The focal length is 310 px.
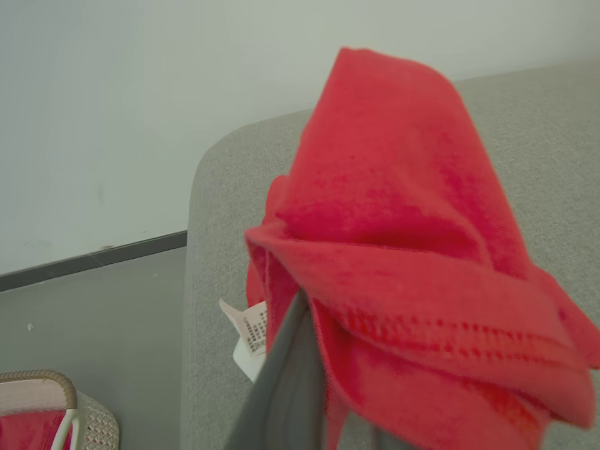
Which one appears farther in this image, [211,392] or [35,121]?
[35,121]

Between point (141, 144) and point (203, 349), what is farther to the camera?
point (141, 144)

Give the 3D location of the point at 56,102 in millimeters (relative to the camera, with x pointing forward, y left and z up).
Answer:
(464, 345, 175)

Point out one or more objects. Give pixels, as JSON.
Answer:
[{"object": "cloth", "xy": [408, 268]}]

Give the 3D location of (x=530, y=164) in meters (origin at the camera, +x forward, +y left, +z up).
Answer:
(0.204, -0.166, 0.043)

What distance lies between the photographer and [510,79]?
0.272m

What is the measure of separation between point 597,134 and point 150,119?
1.808 ft

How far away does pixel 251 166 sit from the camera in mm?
265

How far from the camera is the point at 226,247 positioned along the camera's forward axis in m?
0.230

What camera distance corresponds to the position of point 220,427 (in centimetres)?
16.8

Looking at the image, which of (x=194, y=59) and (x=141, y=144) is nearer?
(x=194, y=59)

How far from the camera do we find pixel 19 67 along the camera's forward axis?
16.59 inches

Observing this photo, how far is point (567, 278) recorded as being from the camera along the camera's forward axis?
0.511 feet

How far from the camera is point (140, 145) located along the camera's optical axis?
53.7cm

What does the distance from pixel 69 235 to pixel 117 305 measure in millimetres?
175

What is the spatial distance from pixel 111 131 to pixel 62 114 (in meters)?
0.064

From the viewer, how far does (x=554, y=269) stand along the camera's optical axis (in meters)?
0.160

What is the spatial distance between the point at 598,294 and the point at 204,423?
0.225 m
